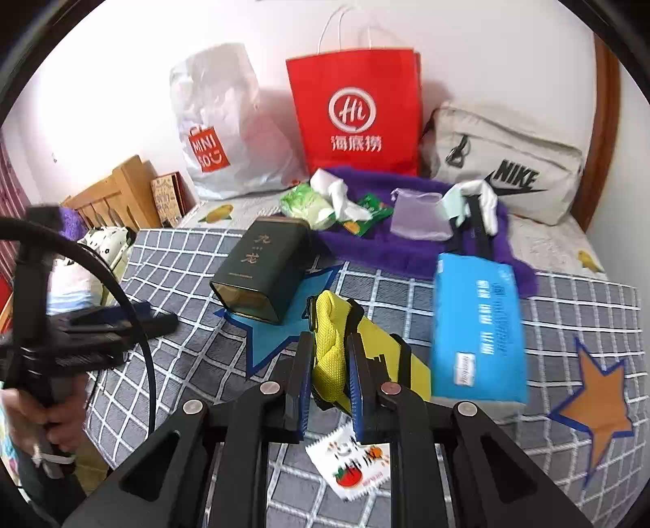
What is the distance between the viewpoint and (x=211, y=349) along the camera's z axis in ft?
0.854

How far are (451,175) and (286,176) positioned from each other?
326 millimetres

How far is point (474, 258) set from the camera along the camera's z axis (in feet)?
0.769

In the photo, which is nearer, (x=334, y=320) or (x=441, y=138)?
(x=334, y=320)

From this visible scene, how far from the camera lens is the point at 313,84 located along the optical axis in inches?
13.81

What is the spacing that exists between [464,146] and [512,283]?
28.1 cm

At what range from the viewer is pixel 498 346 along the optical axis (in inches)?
6.46

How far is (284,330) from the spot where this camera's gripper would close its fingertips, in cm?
15.6

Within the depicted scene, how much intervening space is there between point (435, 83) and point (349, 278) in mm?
468

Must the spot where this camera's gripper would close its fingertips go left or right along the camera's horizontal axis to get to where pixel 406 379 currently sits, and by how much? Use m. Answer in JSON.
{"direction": "right", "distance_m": 0.047}

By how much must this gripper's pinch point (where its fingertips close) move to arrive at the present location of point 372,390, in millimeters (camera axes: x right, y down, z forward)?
(13, 0, -55)

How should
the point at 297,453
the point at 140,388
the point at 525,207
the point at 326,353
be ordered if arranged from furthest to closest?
the point at 525,207
the point at 140,388
the point at 297,453
the point at 326,353

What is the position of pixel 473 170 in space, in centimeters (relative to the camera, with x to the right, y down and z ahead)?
(25.1, -18.5, 35.8)

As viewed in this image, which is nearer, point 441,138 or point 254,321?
point 254,321

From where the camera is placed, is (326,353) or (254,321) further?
(254,321)

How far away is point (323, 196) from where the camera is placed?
36.3 centimetres

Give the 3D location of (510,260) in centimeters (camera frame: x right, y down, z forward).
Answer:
(22.2, -1.9, 24.9)

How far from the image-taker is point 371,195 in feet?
1.344

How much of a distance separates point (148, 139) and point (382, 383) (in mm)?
1031

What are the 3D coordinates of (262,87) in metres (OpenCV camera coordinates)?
(-0.168, -0.469, 0.475)

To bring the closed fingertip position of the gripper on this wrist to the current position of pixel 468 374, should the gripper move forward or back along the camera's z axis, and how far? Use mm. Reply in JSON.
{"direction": "forward", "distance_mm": 27}

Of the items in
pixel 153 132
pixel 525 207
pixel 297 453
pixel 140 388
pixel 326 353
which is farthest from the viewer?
pixel 153 132

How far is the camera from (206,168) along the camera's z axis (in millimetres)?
435

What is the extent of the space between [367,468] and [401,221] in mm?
318

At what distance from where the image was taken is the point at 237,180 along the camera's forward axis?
0.452 m

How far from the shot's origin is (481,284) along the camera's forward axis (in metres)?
0.208

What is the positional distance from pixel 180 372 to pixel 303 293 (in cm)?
18.1
